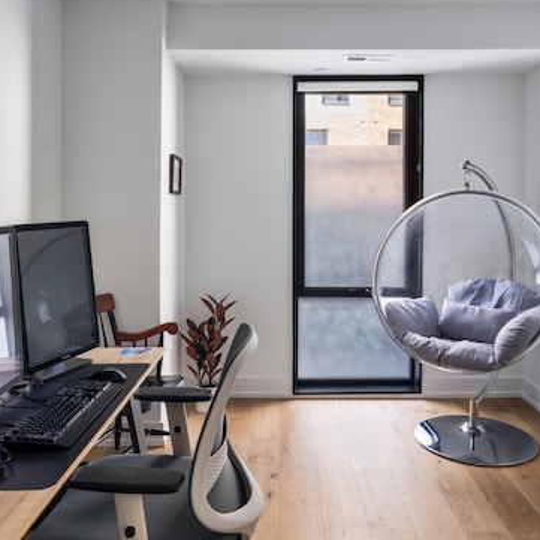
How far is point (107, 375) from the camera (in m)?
1.862
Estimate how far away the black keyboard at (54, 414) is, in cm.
148.1
